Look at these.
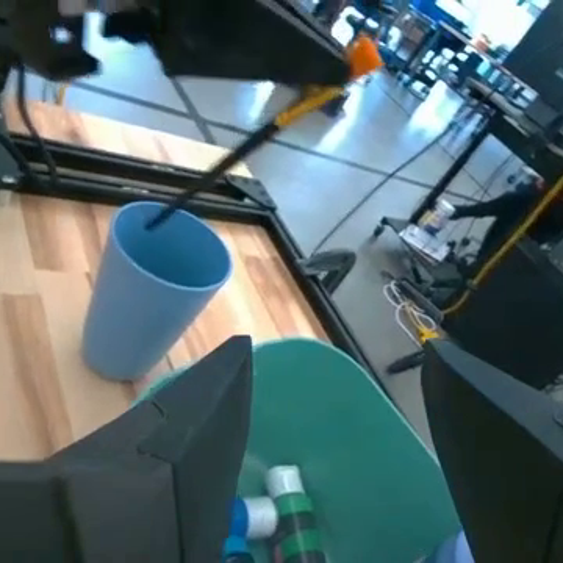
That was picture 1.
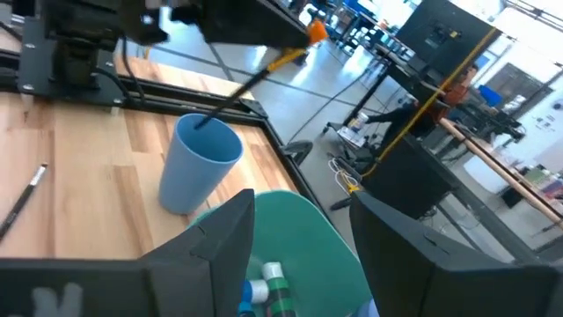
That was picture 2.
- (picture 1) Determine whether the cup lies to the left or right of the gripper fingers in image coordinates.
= left
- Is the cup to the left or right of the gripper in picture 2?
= left
